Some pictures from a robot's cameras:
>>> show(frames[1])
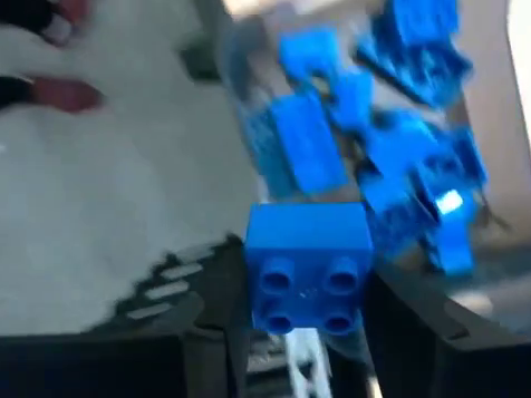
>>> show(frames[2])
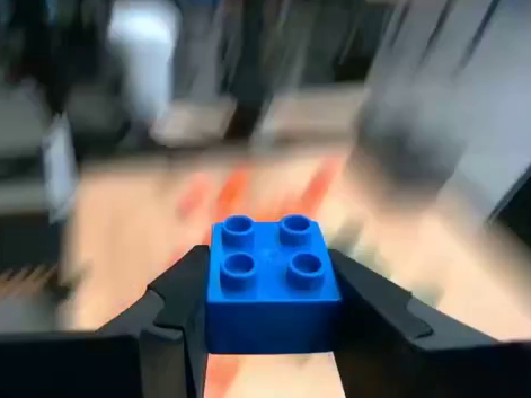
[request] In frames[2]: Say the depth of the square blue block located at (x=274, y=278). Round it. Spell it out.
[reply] Three inches.
